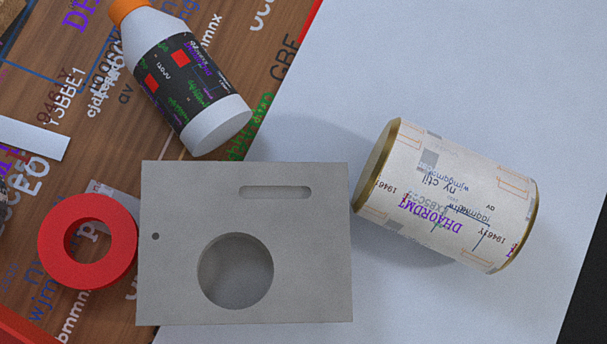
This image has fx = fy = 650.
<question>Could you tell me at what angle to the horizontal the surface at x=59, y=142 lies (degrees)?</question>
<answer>0 degrees</answer>
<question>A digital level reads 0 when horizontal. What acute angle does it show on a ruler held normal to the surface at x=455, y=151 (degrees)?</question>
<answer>51 degrees</answer>
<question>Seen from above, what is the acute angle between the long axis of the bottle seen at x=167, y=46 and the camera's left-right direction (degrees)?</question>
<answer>53 degrees</answer>
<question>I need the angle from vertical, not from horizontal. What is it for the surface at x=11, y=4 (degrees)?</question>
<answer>0 degrees</answer>
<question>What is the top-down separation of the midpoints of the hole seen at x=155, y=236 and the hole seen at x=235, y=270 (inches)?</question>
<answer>2 in</answer>
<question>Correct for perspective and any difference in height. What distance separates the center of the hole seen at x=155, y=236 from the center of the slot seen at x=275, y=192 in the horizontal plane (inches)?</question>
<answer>3 in</answer>
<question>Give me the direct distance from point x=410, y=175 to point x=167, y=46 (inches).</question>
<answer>7 in</answer>
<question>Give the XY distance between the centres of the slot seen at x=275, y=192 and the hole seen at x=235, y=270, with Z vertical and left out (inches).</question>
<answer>2 in</answer>
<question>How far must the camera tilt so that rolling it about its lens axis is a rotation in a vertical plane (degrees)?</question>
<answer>76 degrees</answer>
